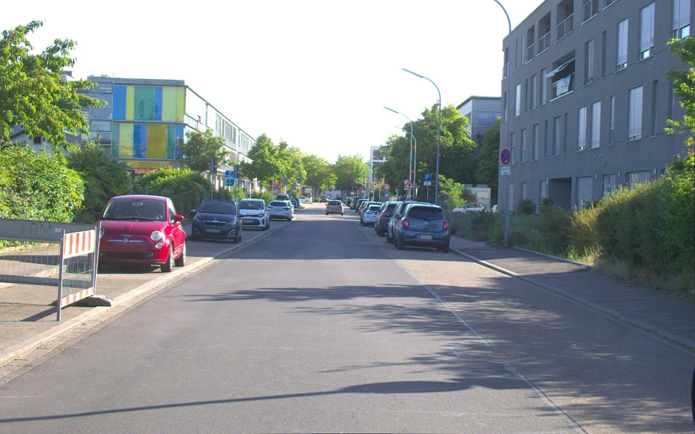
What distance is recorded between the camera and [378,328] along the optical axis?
48.0 ft

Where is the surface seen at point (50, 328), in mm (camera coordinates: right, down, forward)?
(-3286, 1283, 13831)

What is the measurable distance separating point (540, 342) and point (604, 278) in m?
12.5

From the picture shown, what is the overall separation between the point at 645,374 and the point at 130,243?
13.8 meters

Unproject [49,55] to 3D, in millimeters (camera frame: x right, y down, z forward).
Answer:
(-6986, -3686, 29329)

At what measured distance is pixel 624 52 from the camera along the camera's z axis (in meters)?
62.7

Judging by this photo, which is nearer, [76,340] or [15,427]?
[15,427]

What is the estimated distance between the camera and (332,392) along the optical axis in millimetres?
9716

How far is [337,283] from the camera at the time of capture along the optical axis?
22.0 m

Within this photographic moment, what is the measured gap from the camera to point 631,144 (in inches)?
2390

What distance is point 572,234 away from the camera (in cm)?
3761

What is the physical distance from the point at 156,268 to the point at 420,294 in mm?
6992

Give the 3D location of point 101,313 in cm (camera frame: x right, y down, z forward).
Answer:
(-310, 127, 1577)

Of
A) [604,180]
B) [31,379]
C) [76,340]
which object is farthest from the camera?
[604,180]

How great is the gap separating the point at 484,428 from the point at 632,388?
9.07ft

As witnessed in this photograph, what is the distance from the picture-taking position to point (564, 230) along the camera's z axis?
1557 inches

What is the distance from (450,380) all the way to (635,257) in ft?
51.1

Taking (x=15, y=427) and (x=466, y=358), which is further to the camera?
(x=466, y=358)

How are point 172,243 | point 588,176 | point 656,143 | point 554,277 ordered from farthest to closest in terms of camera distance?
point 588,176 > point 656,143 > point 554,277 > point 172,243

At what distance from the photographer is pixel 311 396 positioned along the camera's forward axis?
31.2ft

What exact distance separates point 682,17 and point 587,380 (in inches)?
1733

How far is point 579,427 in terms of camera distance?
28.4 ft

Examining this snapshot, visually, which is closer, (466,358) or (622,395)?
(622,395)
